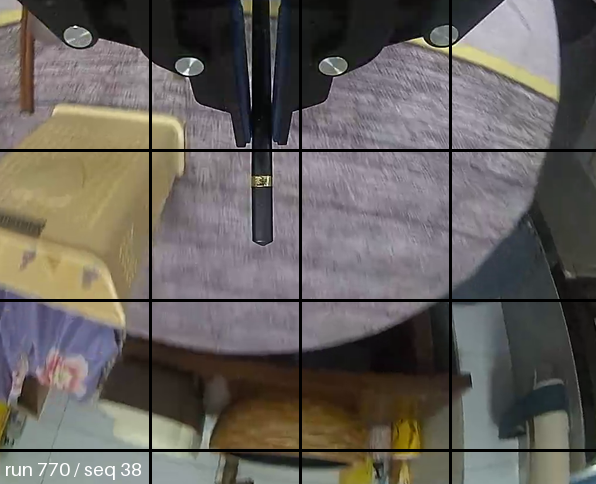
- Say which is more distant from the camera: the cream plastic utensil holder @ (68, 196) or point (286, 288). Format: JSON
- {"answer": "point (286, 288)"}
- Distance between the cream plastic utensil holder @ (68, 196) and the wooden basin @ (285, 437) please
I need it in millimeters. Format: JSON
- {"answer_mm": 641}
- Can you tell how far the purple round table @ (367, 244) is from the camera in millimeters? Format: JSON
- {"answer_mm": 362}
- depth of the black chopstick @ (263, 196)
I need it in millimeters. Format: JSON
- {"answer_mm": 121}
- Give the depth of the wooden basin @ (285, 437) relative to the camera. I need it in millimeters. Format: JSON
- {"answer_mm": 654}
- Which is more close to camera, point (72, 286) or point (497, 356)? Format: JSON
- {"answer": "point (72, 286)"}
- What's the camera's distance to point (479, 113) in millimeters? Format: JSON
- {"answer_mm": 243}
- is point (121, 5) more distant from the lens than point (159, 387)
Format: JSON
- {"answer": false}
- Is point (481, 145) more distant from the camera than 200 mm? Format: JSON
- {"answer": true}
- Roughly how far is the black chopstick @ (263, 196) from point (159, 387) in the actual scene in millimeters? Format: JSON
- {"answer_mm": 678}
